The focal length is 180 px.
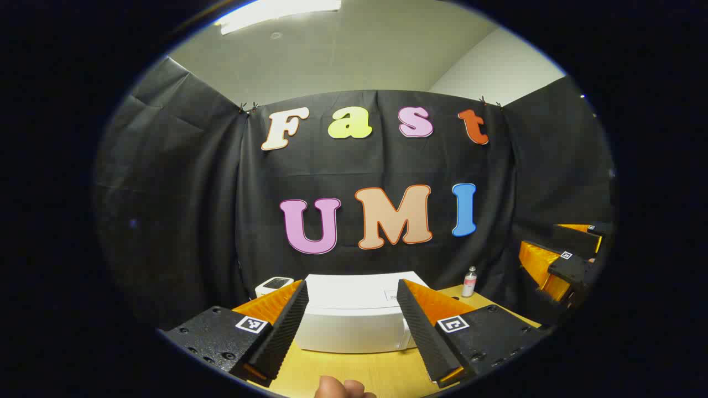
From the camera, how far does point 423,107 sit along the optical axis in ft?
2.740

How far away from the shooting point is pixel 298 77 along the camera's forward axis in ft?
5.489

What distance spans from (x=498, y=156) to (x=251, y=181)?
137.8 cm

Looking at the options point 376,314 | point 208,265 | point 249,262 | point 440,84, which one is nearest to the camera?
point 376,314

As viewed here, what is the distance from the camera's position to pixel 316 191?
829mm

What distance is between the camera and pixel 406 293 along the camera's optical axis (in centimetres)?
12.2

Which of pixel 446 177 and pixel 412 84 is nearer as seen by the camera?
pixel 446 177

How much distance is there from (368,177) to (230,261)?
36.07 inches

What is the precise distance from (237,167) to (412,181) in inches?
39.64

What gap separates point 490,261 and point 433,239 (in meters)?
0.401

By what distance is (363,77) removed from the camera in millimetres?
1773

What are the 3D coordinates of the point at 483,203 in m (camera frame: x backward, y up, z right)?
(-0.719, -0.008, 0.658)

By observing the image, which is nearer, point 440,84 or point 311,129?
point 311,129

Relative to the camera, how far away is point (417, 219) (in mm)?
762

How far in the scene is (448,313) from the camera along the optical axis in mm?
74

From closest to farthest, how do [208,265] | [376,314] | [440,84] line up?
1. [376,314]
2. [208,265]
3. [440,84]

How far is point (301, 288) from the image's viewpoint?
129mm

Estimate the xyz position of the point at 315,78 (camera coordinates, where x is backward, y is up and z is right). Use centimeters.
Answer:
(-176.5, 184.7, -49.3)

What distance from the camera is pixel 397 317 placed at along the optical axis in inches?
13.14

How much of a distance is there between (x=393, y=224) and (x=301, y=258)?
1.576ft

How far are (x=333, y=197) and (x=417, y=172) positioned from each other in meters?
0.424

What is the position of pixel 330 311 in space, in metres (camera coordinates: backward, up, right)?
(-0.340, -0.294, -0.053)
